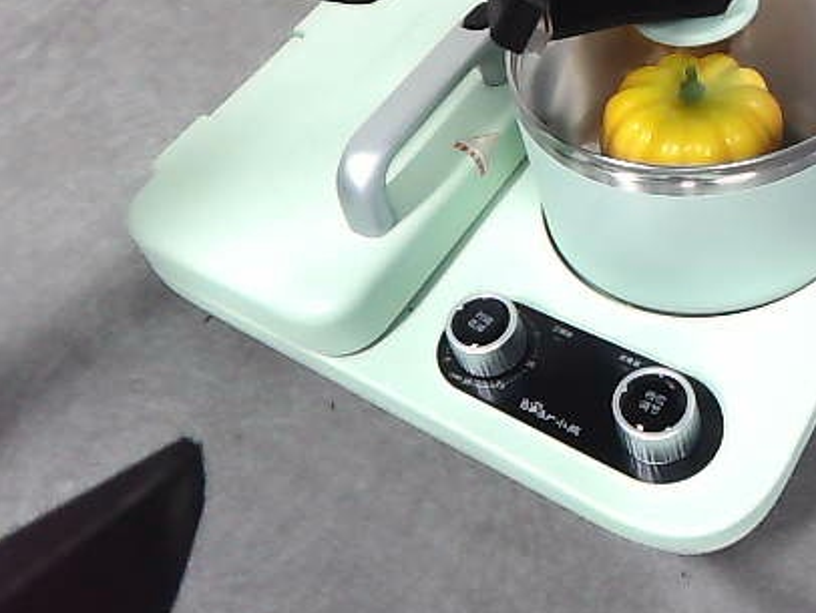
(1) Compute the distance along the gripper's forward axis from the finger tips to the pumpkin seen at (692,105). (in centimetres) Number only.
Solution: 29
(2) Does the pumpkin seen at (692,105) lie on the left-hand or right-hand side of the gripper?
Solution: right
